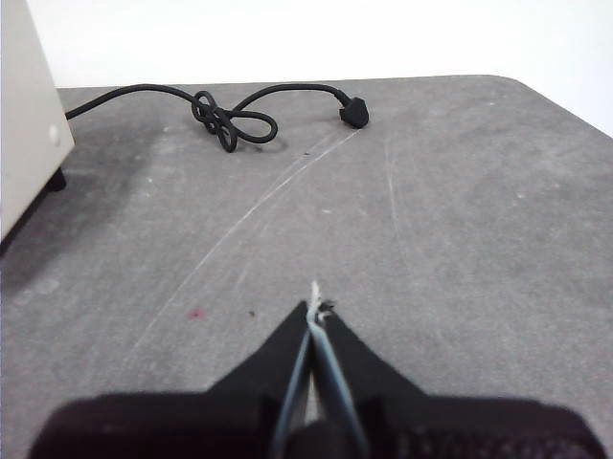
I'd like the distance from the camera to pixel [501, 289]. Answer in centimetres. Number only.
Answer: 30.4
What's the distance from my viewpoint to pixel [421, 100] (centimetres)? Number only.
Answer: 63.2
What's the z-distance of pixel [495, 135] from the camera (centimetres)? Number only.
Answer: 52.8
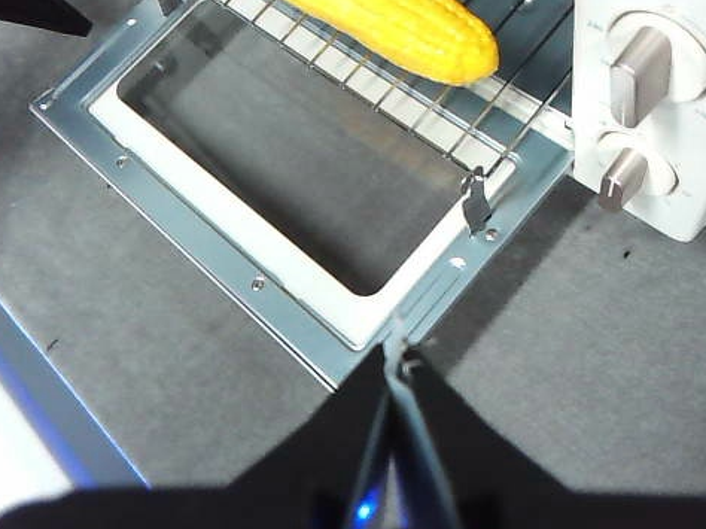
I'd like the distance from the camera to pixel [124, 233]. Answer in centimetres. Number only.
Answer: 43.3
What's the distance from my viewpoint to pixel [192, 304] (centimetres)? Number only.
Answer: 40.4
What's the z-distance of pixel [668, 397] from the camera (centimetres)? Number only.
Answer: 31.5
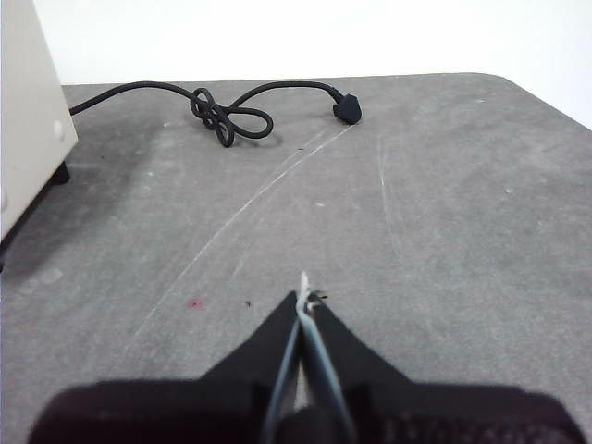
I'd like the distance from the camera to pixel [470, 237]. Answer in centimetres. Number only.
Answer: 34.4
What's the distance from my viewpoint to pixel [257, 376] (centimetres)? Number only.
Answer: 7.9
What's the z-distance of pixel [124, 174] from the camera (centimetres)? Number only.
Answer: 43.4
